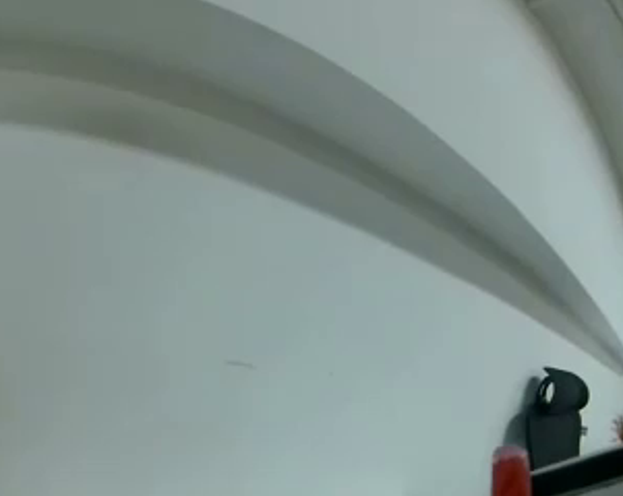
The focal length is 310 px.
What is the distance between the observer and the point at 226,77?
0.49 m

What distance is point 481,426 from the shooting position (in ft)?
2.38

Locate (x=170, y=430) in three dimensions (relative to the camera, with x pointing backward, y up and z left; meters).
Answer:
(-0.356, -0.240, 0.201)

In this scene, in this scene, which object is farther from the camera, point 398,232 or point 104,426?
point 398,232

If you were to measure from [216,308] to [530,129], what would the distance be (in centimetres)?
99.5

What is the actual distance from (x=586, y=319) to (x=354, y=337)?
1.59 metres

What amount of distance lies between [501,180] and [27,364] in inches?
35.04

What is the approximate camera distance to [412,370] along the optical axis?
2.008 feet

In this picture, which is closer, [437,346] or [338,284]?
[338,284]

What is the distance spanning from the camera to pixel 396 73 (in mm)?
516

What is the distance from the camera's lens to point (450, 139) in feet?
1.84

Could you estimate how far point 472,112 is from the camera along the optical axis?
0.64 meters

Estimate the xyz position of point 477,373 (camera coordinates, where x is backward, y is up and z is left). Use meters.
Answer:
(-0.741, -0.317, -0.459)

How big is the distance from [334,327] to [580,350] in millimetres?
1673

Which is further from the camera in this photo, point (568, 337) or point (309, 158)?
point (568, 337)

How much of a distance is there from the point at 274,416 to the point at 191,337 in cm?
18.2

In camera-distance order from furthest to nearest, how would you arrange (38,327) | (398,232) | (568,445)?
(568,445)
(398,232)
(38,327)

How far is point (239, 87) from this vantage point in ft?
1.69

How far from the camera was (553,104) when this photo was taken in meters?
1.11

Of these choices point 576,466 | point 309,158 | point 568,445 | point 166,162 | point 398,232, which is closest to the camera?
point 576,466

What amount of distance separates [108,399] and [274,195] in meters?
0.39

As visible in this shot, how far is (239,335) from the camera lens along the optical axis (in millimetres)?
443

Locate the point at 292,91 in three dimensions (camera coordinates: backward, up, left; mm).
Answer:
(-511, 251, 29)
